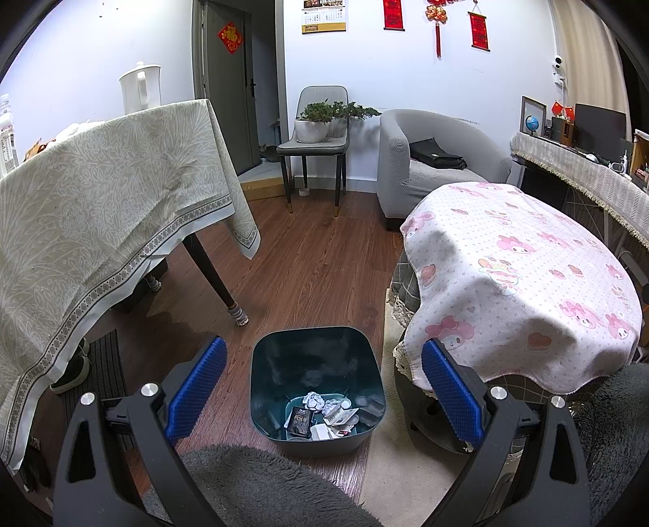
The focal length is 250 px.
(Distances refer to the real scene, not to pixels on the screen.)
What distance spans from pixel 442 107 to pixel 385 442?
6.142 ft

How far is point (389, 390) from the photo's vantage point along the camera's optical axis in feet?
2.070

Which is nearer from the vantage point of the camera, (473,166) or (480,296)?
(480,296)

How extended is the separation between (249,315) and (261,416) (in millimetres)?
531

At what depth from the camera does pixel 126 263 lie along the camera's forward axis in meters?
0.317

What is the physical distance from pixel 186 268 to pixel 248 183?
101.7 centimetres

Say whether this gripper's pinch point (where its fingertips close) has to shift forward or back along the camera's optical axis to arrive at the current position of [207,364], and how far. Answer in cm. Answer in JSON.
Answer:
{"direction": "back", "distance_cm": 3.8}

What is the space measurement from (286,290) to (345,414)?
1.859 feet

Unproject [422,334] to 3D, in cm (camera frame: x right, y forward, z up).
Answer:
(12.1, 27.6, -7.9)

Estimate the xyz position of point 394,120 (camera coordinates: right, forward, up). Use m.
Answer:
(0.392, 1.154, 0.818)

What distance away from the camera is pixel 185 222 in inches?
18.22

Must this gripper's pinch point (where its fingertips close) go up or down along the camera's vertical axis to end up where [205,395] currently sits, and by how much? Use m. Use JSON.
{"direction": "down", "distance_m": 0.019}

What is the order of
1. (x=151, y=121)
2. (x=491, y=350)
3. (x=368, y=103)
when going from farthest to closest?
(x=368, y=103) > (x=151, y=121) > (x=491, y=350)

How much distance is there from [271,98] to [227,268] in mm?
2505

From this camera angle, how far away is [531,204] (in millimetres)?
405

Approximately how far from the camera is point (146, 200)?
347 millimetres

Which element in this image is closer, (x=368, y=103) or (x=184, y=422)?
(x=184, y=422)

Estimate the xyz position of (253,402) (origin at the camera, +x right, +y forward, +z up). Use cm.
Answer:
(-11.5, 36.1, -22.3)

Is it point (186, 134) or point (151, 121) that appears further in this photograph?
point (186, 134)

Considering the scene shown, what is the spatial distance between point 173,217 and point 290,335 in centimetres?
33.6

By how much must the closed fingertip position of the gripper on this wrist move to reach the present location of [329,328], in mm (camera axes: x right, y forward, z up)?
(15, 347, -82)

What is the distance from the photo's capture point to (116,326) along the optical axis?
80.9cm

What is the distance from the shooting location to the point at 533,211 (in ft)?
1.238

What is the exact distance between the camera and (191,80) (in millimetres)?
1466

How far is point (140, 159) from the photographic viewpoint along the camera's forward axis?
0.308 metres

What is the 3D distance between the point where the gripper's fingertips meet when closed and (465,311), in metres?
0.199

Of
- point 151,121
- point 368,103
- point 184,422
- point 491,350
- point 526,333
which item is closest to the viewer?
point 184,422
